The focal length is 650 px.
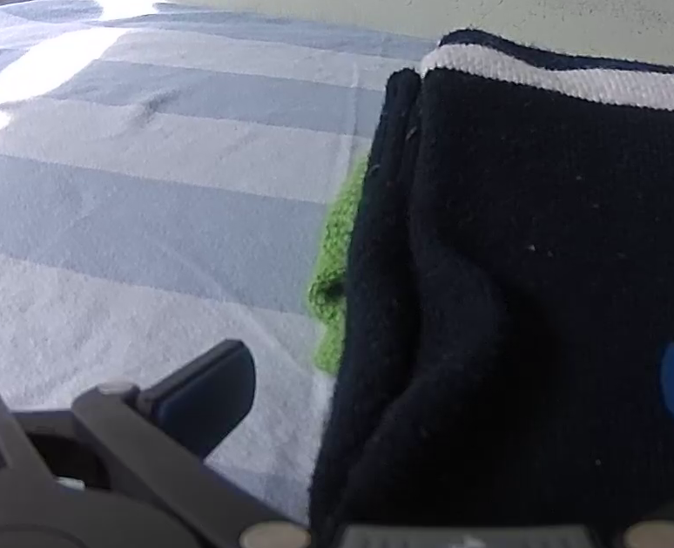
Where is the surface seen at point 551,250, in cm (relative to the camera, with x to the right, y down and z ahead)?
(4.8, -0.5, 14.0)

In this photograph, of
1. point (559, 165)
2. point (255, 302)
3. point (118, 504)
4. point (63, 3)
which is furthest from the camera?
point (63, 3)

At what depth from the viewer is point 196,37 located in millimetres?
398

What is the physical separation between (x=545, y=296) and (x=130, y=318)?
0.426 ft

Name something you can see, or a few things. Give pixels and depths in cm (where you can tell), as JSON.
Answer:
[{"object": "folded navy knit garment", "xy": [643, 259], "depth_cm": 13.8}, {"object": "blue-and-white striped bed sheet", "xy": [59, 206], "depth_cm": 24.3}, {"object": "green garment", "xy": [338, 259]}]

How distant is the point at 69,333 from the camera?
193 mm

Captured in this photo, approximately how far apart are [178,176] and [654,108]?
0.188 m

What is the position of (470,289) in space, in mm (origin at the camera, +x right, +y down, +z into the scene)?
(27, 3, 132)

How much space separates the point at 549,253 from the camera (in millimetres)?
139

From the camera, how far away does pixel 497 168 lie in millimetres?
148

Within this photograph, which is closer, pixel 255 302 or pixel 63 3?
pixel 255 302

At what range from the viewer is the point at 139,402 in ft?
0.337

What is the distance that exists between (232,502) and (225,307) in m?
0.138

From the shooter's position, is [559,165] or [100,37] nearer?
[559,165]

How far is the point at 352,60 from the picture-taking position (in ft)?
1.263

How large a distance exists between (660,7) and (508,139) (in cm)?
35.1

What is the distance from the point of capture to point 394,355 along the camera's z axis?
0.128m

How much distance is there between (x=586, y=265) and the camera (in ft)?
0.452
